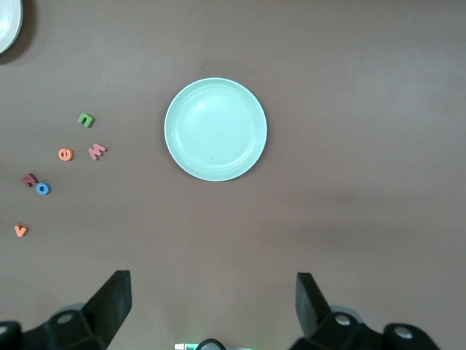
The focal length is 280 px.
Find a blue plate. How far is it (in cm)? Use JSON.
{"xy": [215, 124], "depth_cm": 56.3}
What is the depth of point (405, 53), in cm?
53.7
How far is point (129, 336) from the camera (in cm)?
67.1
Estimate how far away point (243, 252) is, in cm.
62.2
